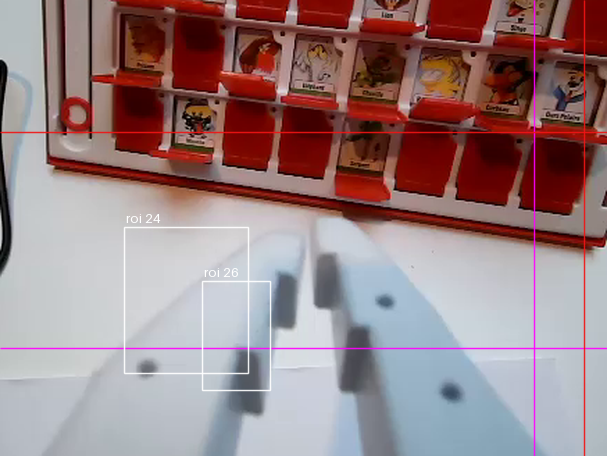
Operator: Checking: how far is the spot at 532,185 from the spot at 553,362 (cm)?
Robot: 8.7
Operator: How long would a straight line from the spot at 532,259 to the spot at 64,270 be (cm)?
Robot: 25.0
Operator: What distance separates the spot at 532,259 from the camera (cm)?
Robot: 27.3
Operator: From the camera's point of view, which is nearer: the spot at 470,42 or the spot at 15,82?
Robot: spot at 470,42
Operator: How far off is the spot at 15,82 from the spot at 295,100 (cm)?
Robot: 20.0
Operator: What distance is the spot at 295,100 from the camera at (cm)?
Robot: 24.5
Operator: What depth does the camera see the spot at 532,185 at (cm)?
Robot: 26.3
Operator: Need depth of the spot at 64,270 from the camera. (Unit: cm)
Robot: 25.0
